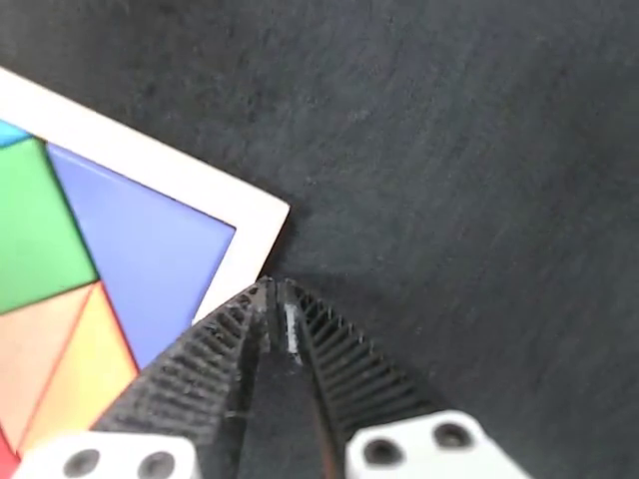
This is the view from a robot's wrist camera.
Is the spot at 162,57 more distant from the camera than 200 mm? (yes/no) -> no
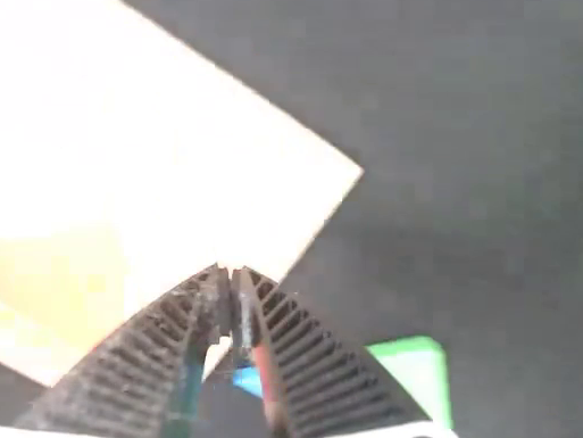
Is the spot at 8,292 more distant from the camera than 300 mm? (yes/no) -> no
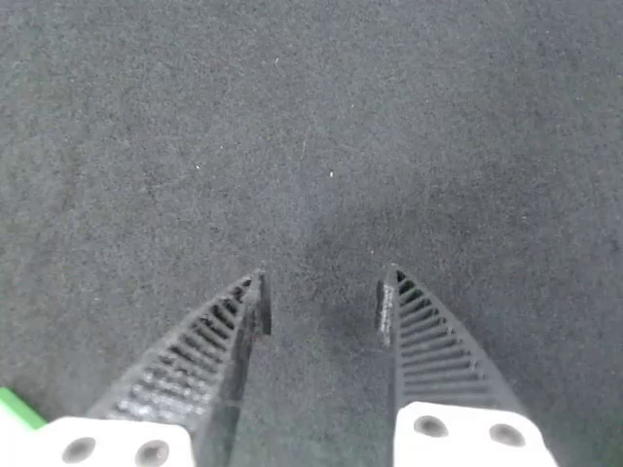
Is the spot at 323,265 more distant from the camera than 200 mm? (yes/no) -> no
